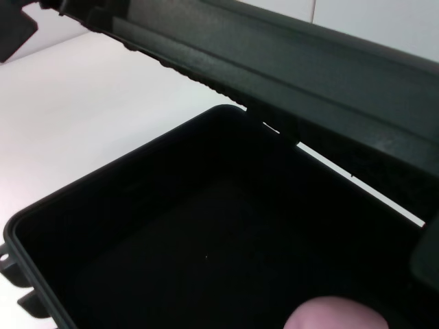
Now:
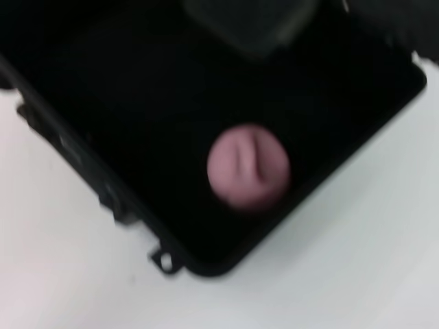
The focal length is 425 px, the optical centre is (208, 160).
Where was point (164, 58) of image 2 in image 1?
[216, 273]
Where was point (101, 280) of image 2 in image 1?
out of view
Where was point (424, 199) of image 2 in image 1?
out of view
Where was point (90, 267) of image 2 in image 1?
out of view
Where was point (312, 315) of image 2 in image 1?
out of view
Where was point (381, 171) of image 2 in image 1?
out of view
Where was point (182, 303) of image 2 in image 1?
out of view
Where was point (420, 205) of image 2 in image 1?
out of view
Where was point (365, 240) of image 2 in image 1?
out of view
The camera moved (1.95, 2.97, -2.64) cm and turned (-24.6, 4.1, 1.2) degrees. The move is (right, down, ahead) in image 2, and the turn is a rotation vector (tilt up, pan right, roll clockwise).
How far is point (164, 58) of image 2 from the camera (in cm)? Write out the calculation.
In image 1: (216, 273)
Lens distortion: small
With the camera's turn undone = (216, 273) rotated by (24.6, -4.1, -1.2) degrees = (186, 87)
Parallax in y = 87 - 58 = 29 px
Pixels from centre = 87 - 160 = -73 px
Depth = (focal length × move down - pixels from centre × move ahead) / parallax = (425 × 2.97 - (-73) × (-2.64)) / 29 = (1262.25 - 192.72) / 29 = 1069.53 / 29 = 36.9 cm
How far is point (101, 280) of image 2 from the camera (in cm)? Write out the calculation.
In image 1: out of view, so can't triangulate
Depth by eye ≈ 32.0 cm
